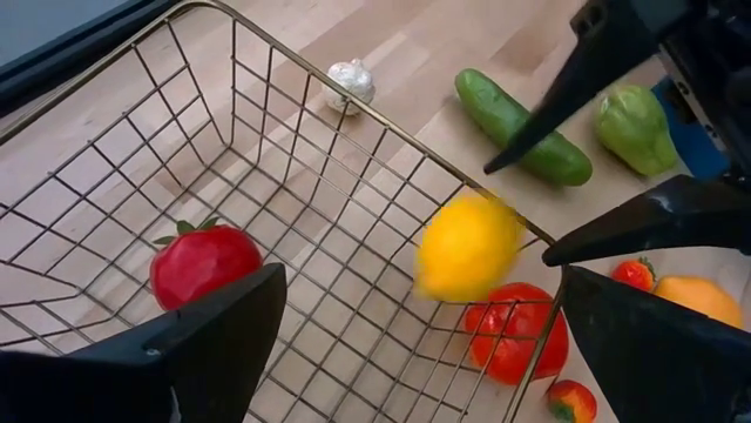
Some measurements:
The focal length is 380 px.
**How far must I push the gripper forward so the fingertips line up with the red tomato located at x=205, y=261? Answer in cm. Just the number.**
12

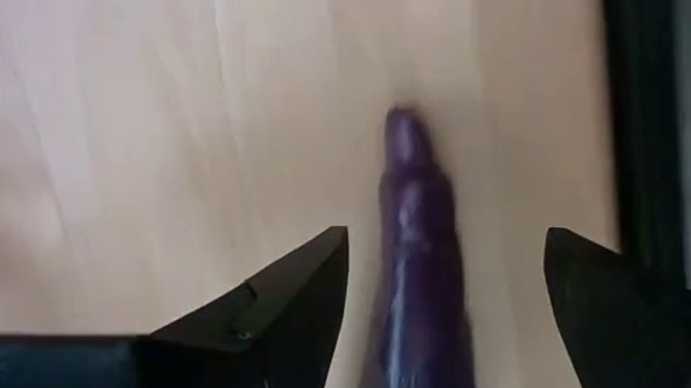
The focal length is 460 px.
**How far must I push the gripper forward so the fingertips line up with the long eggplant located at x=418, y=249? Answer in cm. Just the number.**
4

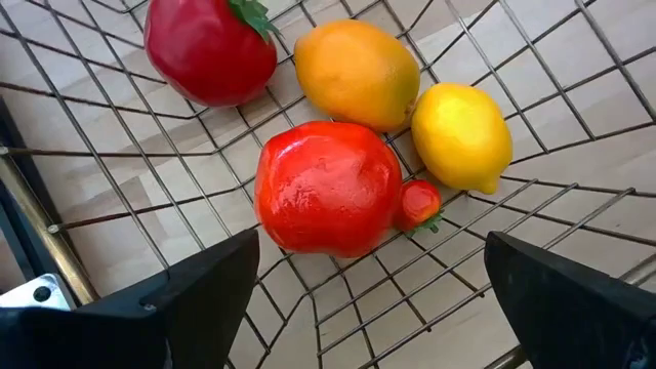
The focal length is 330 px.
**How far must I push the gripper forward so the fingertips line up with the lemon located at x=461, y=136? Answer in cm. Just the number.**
8

